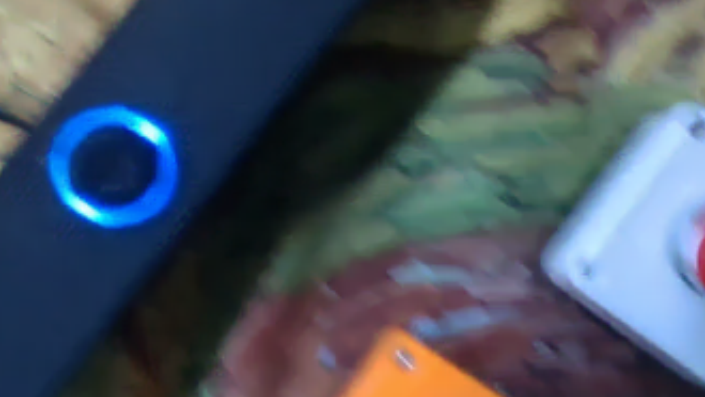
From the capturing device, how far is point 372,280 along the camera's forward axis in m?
0.340

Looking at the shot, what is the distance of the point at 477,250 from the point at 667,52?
10.1 centimetres

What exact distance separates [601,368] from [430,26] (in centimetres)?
13.7

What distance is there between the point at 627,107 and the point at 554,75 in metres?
0.030

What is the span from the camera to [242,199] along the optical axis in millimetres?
341

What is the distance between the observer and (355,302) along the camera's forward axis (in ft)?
1.113

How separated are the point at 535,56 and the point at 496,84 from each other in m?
0.017

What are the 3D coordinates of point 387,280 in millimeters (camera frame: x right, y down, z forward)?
(12, 29, 340)

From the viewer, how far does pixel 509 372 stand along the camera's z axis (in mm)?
342

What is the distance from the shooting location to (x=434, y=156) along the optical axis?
13.42 inches

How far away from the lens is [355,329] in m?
0.338

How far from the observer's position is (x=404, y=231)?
0.340 meters

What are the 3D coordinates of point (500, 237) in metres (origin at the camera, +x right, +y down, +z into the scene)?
(0.053, 0.014, 0.340)

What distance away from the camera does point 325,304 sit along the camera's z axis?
13.39 inches

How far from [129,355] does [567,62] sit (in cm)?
18.5

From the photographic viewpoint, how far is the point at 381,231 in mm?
341

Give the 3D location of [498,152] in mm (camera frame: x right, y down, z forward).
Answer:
(52, -16, 341)

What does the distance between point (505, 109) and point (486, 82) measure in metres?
0.012
